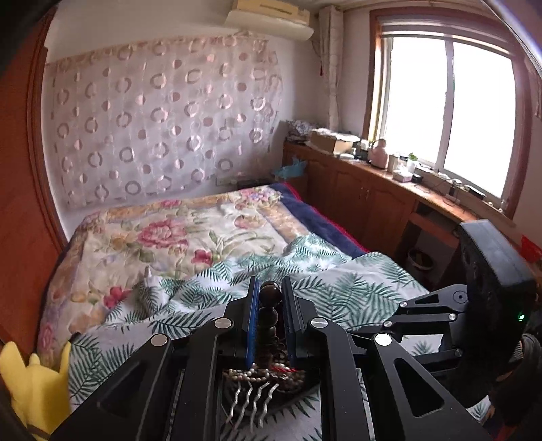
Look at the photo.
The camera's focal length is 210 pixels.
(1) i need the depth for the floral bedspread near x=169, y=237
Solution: The floral bedspread near x=169, y=237 sits 36.3 inches from the camera.
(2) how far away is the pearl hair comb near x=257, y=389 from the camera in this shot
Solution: From where the picture was taken, the pearl hair comb near x=257, y=389 is about 6.9 inches away.
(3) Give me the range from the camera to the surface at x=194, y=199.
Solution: The z-distance from the camera to the surface at x=194, y=199 is 50.4 inches.
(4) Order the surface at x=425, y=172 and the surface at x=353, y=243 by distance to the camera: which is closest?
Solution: The nearer to the camera, of the surface at x=425, y=172 and the surface at x=353, y=243, is the surface at x=353, y=243.
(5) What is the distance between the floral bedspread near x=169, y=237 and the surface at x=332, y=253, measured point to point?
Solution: The distance separating the floral bedspread near x=169, y=237 and the surface at x=332, y=253 is roughly 30.0 inches.
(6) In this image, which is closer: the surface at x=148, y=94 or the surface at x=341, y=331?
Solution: Of the surface at x=148, y=94 and the surface at x=341, y=331, the lower depth value goes to the surface at x=341, y=331.
